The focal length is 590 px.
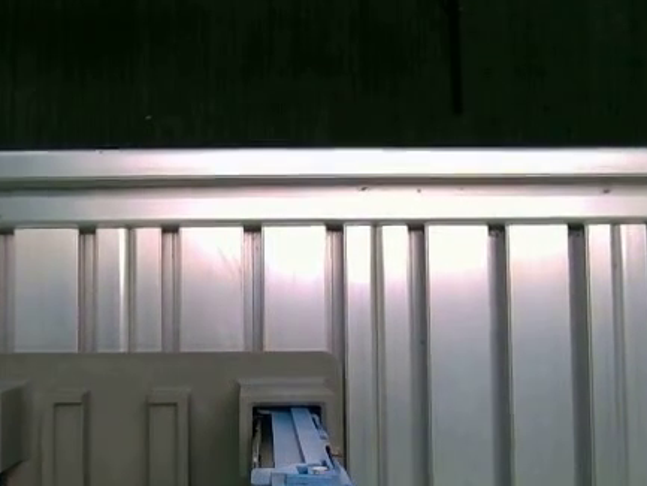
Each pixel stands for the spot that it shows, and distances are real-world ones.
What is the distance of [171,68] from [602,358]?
993 millimetres

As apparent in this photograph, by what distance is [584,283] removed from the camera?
0.30m

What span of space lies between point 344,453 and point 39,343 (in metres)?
0.15

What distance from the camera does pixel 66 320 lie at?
0.27m

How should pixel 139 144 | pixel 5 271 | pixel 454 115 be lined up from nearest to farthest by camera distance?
1. pixel 5 271
2. pixel 139 144
3. pixel 454 115

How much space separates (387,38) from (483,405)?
3.253 feet

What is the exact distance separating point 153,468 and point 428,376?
135 millimetres

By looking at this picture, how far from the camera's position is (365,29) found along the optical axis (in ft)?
3.81

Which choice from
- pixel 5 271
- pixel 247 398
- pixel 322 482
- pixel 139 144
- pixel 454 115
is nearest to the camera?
pixel 322 482

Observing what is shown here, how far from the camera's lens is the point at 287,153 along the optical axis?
0.29 m

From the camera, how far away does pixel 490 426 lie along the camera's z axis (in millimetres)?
286

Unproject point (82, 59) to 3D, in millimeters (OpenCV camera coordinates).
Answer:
(-452, -345, 1095)

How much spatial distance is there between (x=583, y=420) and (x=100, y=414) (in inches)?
9.03

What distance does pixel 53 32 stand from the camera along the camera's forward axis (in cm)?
109.6

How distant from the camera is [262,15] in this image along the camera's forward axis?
1142mm

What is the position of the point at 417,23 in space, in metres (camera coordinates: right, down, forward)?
(0.175, -0.414, 1.174)

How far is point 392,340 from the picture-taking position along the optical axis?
28.6 cm

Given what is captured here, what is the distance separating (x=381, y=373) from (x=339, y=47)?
3.171ft

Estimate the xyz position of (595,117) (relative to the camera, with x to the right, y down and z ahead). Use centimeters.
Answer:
(51.3, -23.5, 119.4)

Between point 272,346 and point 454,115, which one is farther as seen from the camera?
point 454,115

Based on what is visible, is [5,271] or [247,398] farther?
[5,271]

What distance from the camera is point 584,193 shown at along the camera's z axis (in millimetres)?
306

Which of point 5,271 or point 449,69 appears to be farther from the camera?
point 449,69
